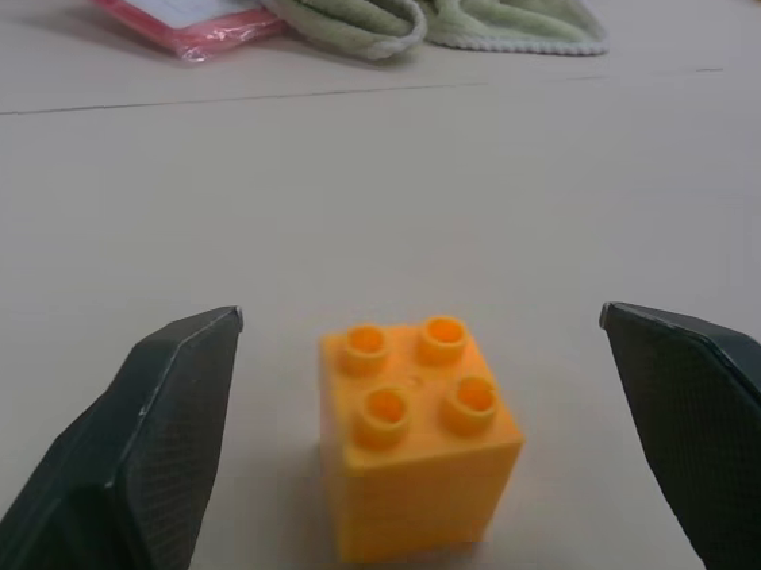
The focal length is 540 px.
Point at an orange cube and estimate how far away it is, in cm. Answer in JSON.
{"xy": [418, 430], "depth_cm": 8.9}
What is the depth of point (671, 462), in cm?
7.7
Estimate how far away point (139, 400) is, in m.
0.063
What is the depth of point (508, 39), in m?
0.396
